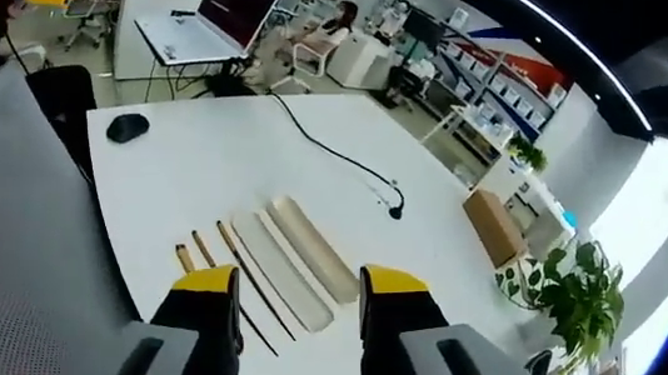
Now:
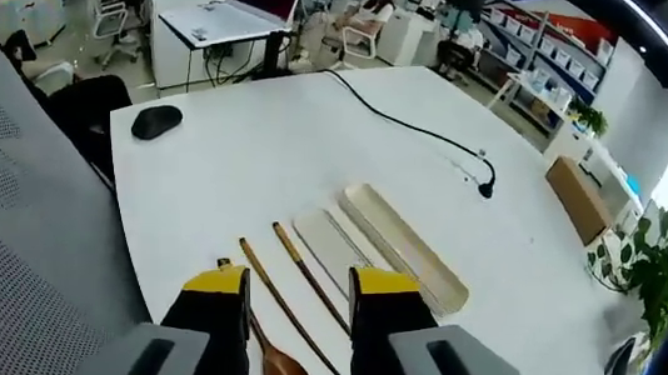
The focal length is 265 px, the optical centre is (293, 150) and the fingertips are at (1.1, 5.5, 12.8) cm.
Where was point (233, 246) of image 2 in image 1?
[188, 236]
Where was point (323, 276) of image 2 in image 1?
[255, 269]
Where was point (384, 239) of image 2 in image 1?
[301, 243]
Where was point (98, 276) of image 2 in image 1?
[78, 259]
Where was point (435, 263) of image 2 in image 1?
[341, 266]
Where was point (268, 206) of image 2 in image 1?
[214, 208]
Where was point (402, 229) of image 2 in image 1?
[315, 236]
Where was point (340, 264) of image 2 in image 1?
[269, 260]
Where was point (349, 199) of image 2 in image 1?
[275, 207]
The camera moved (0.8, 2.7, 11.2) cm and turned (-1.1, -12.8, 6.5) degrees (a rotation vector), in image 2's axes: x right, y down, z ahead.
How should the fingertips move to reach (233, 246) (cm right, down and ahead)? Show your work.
In image 1: (188, 236)
Lens distortion: too large to triangulate
Depth by eye ≈ 29.7 cm
Right of the camera ≈ -7.2 cm
Down from the camera ≈ 11.5 cm
From the fingertips = (right, down, depth) − fingertips = (-7.2, 11.5, 29.7) − (1.1, 5.5, 12.8) = (-8.3, 6.0, 16.9) cm
Would closing now pinch that exact spot? no
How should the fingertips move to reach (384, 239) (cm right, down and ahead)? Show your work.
In image 1: (301, 243)
Lens distortion: too large to triangulate
Depth by eye ≈ 32.4 cm
Right of the camera ≈ 12.1 cm
Down from the camera ≈ 11.8 cm
From the fingertips = (right, down, depth) − fingertips = (12.1, 11.8, 32.4) − (1.1, 5.5, 12.8) = (11.0, 6.3, 19.6) cm
Would closing now pinch that exact spot? no
